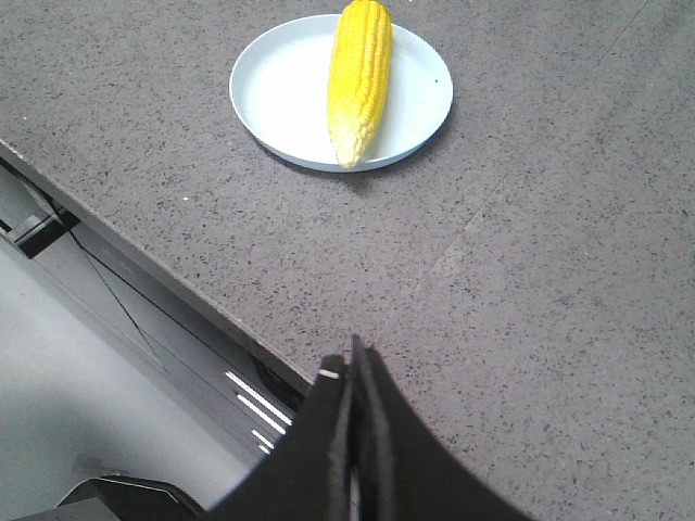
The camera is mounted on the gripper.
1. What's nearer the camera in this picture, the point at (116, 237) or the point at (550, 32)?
the point at (116, 237)
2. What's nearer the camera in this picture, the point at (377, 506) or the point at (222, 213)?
the point at (377, 506)
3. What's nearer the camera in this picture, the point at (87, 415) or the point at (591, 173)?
the point at (591, 173)
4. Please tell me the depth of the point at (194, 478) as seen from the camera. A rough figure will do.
1111mm
